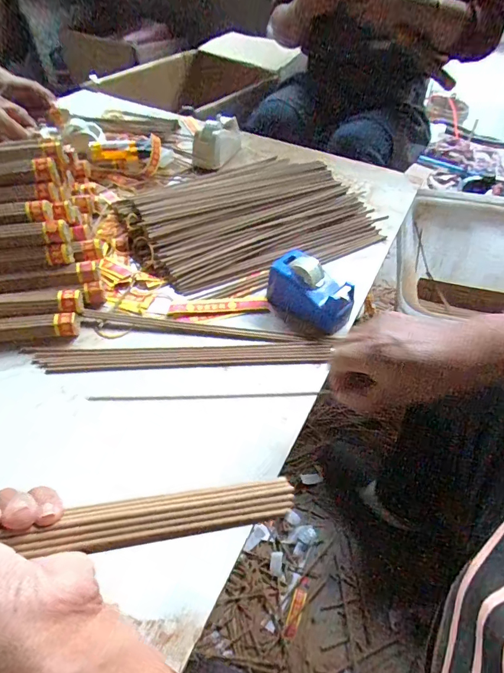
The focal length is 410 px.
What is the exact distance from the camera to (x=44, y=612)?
0.174 meters

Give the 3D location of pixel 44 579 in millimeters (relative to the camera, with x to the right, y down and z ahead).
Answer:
(-94, 110, 185)

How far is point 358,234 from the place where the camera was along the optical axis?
601 millimetres

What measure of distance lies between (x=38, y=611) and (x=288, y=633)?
595 mm

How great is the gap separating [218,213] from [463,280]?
0.712 m

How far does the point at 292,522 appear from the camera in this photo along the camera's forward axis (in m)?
0.742

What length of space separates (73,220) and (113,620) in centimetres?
44.4

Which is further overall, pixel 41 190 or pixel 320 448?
pixel 320 448

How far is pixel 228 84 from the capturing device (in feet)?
4.126

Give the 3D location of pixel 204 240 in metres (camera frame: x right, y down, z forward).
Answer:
(-0.065, -0.132, 0.562)

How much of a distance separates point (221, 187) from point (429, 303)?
593 mm

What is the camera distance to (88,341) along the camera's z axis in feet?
1.487

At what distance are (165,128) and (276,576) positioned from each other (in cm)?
88.1

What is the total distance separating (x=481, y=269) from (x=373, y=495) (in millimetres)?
627

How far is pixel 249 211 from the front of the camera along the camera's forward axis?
1.939 ft

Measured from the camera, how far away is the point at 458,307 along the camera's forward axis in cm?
96.2

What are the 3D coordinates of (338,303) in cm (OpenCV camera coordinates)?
(9.4, -3.6, 44.7)

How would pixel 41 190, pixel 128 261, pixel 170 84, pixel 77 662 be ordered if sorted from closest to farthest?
pixel 77 662
pixel 41 190
pixel 128 261
pixel 170 84

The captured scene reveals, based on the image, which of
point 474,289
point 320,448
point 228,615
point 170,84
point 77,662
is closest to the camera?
point 77,662

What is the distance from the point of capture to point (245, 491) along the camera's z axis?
0.260m

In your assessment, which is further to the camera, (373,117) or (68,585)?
(373,117)

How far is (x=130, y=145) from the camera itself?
0.685 meters

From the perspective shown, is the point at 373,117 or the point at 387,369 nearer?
the point at 387,369
